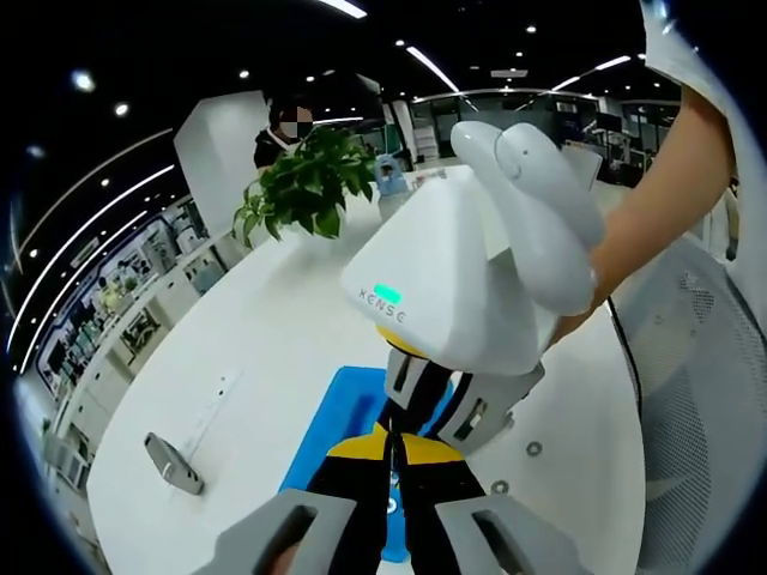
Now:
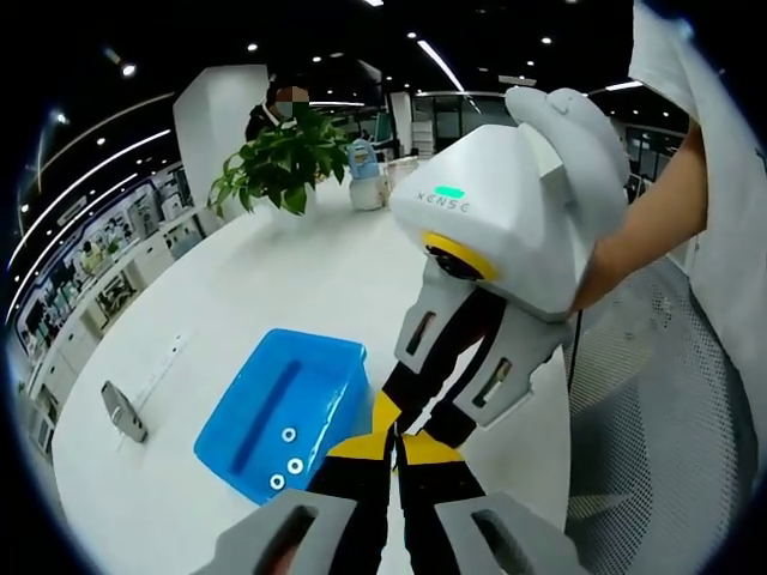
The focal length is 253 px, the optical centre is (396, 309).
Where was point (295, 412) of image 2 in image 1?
hidden
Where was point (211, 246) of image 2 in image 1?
[238, 277]
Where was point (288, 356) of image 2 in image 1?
[357, 392]
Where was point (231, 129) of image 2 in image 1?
[239, 158]
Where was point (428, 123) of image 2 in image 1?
[429, 129]
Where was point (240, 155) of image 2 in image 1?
[260, 182]
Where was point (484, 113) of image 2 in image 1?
[481, 110]
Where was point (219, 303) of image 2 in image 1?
[262, 338]
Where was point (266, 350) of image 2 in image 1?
[337, 389]
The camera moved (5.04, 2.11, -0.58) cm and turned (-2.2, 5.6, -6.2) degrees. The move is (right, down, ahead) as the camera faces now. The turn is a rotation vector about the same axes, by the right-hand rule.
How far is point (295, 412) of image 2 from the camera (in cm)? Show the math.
Match in image 1: hidden, so can't triangulate
Estimated depth ≈ 24.0 cm
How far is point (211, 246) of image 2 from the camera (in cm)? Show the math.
Match in image 1: (238, 277)
Lens distortion: too large to triangulate
Estimated depth ≈ 70.7 cm
